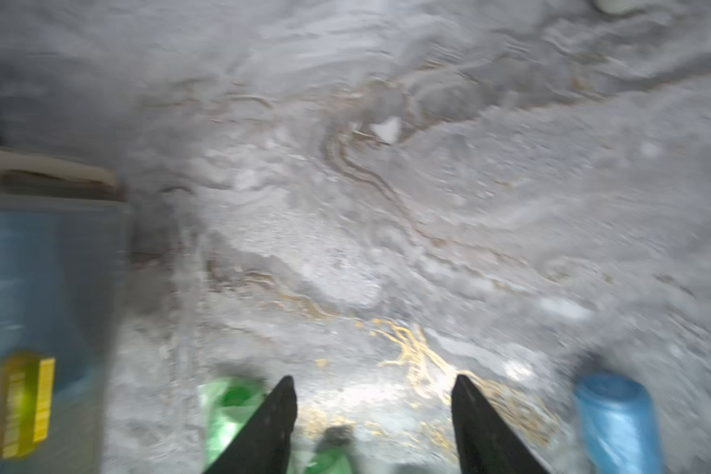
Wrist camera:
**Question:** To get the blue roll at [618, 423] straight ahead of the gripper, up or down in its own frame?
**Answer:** Down.

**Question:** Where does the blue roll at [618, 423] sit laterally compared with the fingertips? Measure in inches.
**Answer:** Right 5.7 in.

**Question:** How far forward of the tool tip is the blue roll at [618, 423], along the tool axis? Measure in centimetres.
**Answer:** 3.7 cm.

